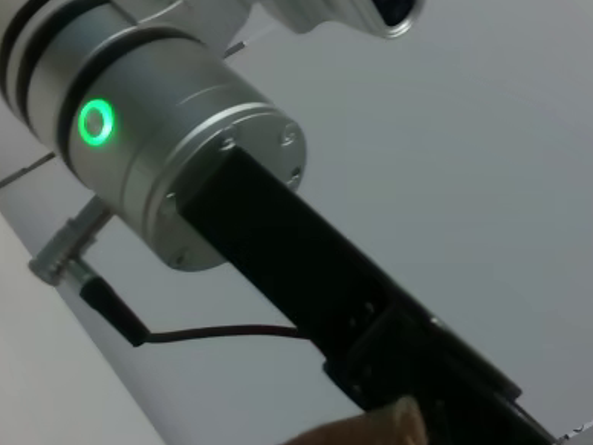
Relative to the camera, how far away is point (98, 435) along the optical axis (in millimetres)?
685

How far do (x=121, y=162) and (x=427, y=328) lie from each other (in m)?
0.090

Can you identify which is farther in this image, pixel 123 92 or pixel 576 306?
pixel 576 306

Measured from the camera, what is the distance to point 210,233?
223 millimetres

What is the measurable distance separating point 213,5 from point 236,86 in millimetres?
43

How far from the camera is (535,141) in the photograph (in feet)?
2.264

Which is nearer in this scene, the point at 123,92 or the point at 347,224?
the point at 123,92

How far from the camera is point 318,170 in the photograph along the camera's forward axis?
709 millimetres

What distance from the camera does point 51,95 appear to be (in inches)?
10.04

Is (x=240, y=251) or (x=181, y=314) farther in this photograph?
(x=181, y=314)

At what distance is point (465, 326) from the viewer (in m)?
0.723

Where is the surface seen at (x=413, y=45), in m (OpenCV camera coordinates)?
(0.086, -0.131, 0.683)

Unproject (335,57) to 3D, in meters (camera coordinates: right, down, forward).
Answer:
(0.029, -0.123, 0.689)

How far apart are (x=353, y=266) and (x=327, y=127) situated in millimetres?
502

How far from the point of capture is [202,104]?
9.09 inches

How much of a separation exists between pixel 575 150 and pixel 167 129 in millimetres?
521

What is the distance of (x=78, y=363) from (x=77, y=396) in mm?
38

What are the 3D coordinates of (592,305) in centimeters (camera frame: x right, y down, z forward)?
(23.2, 6.5, 71.4)

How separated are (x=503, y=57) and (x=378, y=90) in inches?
3.76

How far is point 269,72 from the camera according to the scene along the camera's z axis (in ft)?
2.274

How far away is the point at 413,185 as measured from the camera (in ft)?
2.312
